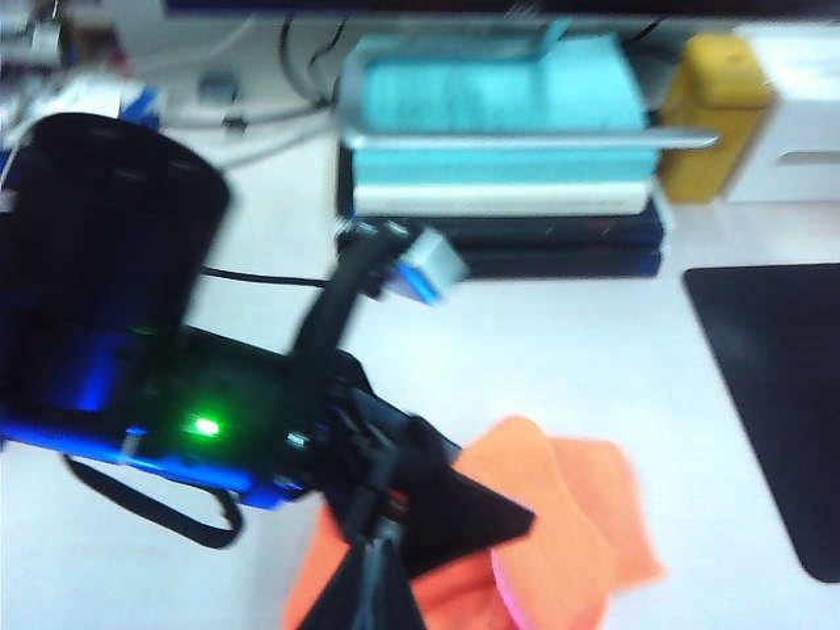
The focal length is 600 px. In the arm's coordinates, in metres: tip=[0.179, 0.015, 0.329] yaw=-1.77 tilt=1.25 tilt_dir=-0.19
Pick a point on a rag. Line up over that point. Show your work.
Rag: pixel (578, 513)
Where the gripper would land: below the picture
Offset right in the picture ≈ 0.105 m
Offset up in the picture ≈ 0.123 m
Picture right, in the arm's axes = (cos(yaw), sin(yaw)) = (cos(-1.77), sin(-1.77)) = (-0.198, -0.980)
Picture up, in the arm's axes = (-sin(yaw), cos(yaw)) = (0.980, -0.198)
Move = offset right × picture right + offset up × picture up = 0.105 × (-0.198, -0.980) + 0.123 × (0.980, -0.198) = (0.100, -0.127) m
Target = tip + move = (0.179, 0.015) + (0.100, -0.127) = (0.279, -0.112) m
Distance to move = √(0.100² + (-0.127)²) = 0.162 m
Lined up before moving (within 0.02 m)? 0.162 ≥ 0.02, so no
